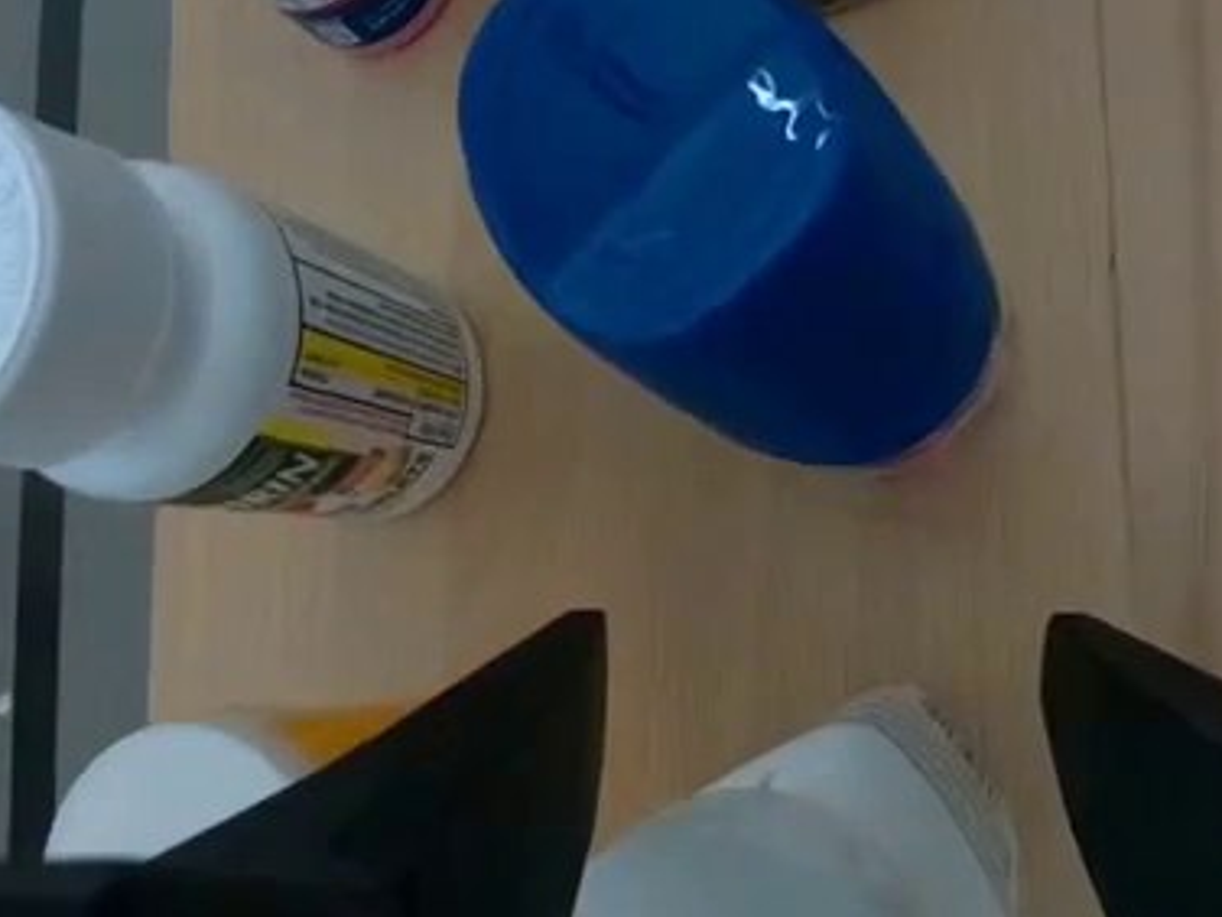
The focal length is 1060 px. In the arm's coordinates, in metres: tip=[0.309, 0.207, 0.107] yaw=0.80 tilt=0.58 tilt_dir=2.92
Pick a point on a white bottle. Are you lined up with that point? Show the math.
White bottle: at (794, 899)
Spot straight below the gripper: (954, 653)
Gap right in the image: about -0.003 m
Gap up in the image: about -0.021 m
Image right, in the arm's axes = (cos(yaw), sin(yaw)) = (cos(0.80), sin(0.80)) = (0.697, 0.717)
Image up, in the arm's axes = (-sin(yaw), cos(yaw)) = (-0.717, 0.697)
Move = gap right * image right + gap up * image up = -0.003 * (0.697, 0.717) + (-0.021) * (-0.717, 0.697) = (0.013, -0.017) m
Goal = tip + move = (0.309, 0.207) + (0.013, -0.017) = (0.322, 0.190) m
Length of the move = sqrt(0.013^2 + (-0.017)^2) = 0.021 m
Lined up (within 0.02 m)? 0.021 >= 0.02, so no
